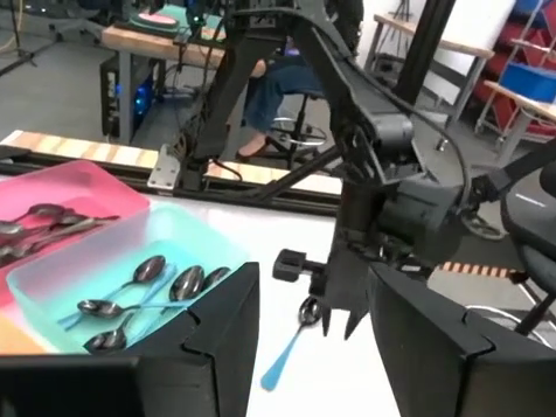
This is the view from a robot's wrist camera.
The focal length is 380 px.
Pointing the fingers straight at the teal handle at pixel (x=269, y=381) calls for a shift of 0.024 meters to the left and 0.295 meters down.
The axial distance from the jaws to the teal handle at pixel (x=269, y=381) is 0.267 meters.
